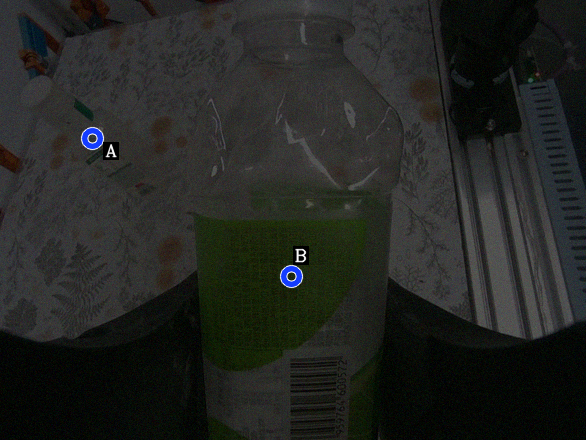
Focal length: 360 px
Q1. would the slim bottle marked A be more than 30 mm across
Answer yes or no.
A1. Yes

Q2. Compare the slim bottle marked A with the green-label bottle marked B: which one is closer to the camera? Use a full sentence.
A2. Weighing the slim bottle marked A against the green-label bottle marked B for camera distance, the nearer is the green-label bottle.

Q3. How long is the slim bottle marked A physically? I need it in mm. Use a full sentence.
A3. The real-world length of the slim bottle marked A comes to approximately 194 mm.

